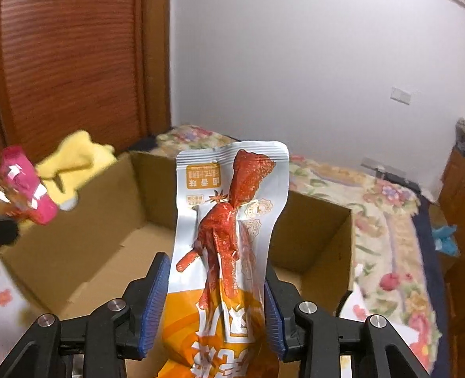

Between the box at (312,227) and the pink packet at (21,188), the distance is 275mm.
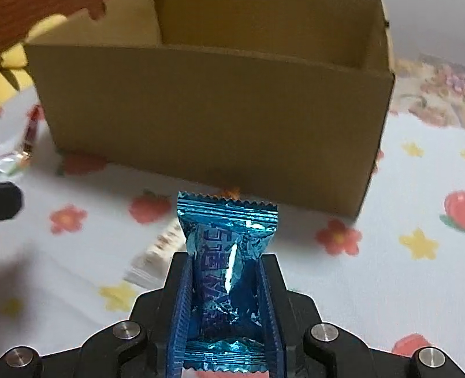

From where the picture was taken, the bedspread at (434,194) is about 267mm away.
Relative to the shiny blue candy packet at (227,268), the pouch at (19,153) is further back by 41mm.
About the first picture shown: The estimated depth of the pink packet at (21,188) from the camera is 98mm.
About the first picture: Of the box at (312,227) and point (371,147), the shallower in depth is the box at (312,227).
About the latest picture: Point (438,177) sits 282mm from the camera.
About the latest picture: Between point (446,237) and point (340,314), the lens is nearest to point (340,314).
